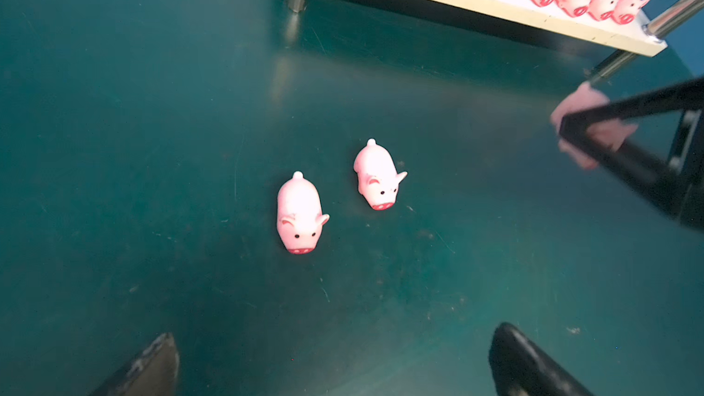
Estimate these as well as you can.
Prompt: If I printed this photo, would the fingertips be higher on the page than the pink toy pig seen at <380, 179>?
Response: No.

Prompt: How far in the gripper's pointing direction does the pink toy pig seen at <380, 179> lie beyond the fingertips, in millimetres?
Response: The pink toy pig seen at <380, 179>: 141 millimetres.

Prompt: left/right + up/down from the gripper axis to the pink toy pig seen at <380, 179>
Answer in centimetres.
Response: The sideways and vertical offset from the gripper's axis to the pink toy pig seen at <380, 179> is 3.8 centimetres to the right and 2.8 centimetres down.

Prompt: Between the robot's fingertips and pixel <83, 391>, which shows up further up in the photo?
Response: The robot's fingertips are further up in the photo.

